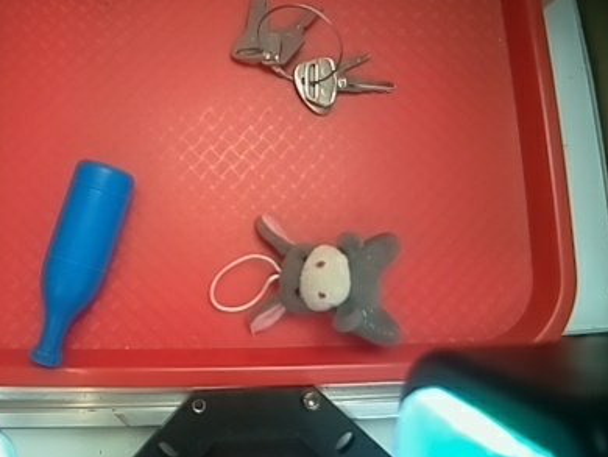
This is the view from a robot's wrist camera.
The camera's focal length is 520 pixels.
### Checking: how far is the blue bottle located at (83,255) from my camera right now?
9.9 in.

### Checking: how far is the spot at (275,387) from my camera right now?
10.8 in.

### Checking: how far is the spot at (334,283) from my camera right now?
10.3 in.

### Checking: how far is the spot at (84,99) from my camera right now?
11.3 in.

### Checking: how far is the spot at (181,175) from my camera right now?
11.6 in.

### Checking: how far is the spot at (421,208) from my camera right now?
12.5 in.

